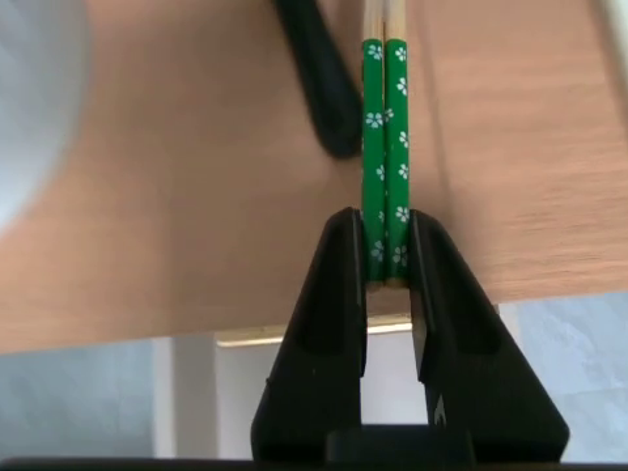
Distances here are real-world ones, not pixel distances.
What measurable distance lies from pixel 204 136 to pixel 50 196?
6.5 cm

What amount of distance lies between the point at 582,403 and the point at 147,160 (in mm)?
997

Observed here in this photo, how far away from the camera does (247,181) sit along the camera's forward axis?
18.1 cm

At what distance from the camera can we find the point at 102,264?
178 mm

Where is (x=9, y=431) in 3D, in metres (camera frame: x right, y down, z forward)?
(-0.623, 0.403, 0.937)

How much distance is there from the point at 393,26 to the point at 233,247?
10.2 centimetres

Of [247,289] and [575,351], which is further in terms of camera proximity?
[575,351]

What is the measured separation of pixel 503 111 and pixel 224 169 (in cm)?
12.2

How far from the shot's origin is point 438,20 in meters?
0.19

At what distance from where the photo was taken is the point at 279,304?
171mm

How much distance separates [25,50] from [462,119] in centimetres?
16.4

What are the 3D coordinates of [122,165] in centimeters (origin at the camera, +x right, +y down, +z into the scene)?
(-7.9, -2.9, 18.6)

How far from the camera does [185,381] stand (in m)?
0.45

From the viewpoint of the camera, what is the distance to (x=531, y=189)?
170mm

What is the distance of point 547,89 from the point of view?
7.06 inches

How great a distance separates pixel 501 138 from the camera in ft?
0.58

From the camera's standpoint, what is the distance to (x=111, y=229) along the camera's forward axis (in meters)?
0.18

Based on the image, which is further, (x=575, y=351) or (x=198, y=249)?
(x=575, y=351)

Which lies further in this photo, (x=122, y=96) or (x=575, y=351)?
(x=575, y=351)

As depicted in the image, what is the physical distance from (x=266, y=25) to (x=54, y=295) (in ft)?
0.47

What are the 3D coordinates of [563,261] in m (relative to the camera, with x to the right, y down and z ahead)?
(0.101, 0.010, 0.165)
